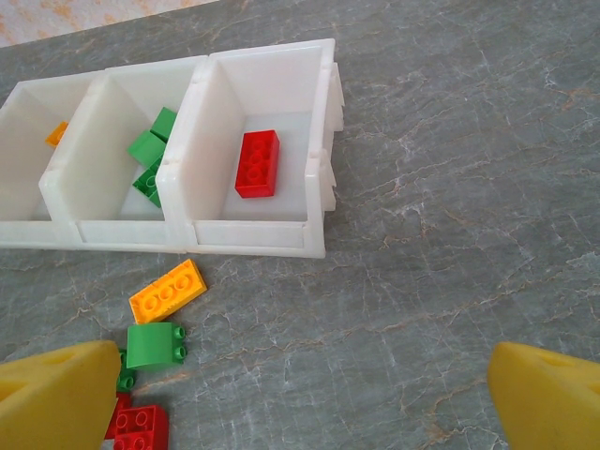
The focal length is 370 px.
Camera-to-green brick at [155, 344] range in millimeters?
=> 282 millimeters
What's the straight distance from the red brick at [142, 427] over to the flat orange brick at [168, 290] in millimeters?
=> 104 millimeters
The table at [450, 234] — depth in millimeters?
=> 290 millimeters
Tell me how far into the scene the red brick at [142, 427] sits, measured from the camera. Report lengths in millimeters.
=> 261 millimeters
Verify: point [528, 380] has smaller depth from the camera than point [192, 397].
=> Yes
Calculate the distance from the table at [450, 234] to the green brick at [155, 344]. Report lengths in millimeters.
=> 246 millimeters
